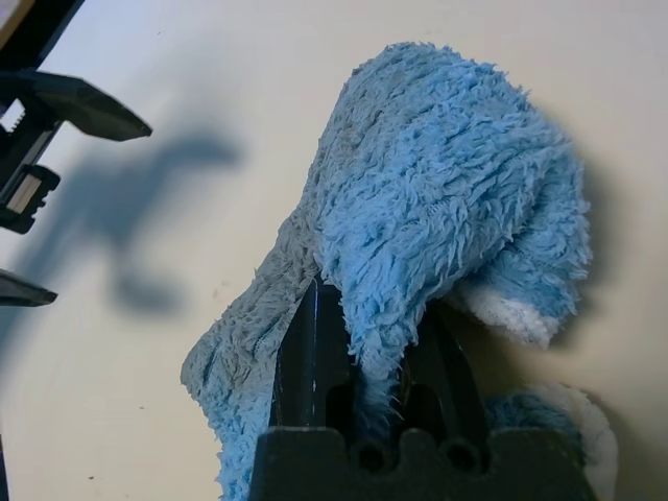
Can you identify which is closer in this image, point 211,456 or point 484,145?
point 484,145

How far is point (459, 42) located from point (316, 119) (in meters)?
0.07

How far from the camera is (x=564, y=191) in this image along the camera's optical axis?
3.60 inches

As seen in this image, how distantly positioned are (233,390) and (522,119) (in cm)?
10.1

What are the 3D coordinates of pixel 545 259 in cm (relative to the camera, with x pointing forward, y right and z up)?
(9.2, 4.9, -0.2)

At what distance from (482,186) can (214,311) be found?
0.14 m

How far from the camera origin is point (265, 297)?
0.12 meters

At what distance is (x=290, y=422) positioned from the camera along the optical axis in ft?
0.24

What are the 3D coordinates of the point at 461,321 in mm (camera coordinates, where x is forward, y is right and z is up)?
(120, 39, -21)

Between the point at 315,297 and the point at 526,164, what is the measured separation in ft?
0.18

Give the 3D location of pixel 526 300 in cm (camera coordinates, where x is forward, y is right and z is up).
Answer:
(9.4, 4.6, -1.1)

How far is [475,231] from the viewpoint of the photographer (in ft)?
0.28

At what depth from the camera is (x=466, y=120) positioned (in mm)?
93

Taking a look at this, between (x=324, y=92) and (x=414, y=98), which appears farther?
(x=324, y=92)

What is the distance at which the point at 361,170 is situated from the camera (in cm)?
9.9

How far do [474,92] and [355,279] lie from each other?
5.4 centimetres

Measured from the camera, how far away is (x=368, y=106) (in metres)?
0.11

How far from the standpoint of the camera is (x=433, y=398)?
0.07 metres

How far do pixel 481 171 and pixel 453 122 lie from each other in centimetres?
1.4

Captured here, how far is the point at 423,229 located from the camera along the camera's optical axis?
8.5 centimetres

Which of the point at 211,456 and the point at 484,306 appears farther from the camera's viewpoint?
the point at 211,456
